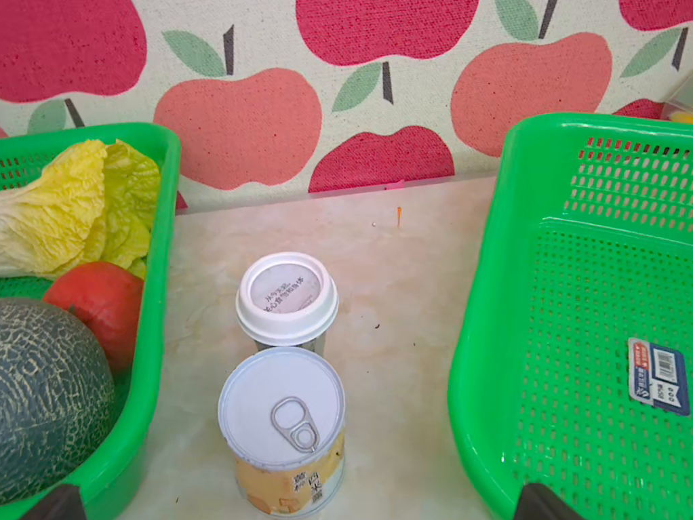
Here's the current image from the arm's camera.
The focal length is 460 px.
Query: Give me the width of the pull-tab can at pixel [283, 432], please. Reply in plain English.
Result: The pull-tab can at pixel [283, 432]: about 68 mm.
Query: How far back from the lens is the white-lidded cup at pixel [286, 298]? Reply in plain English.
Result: Roughly 310 mm from the viewpoint.
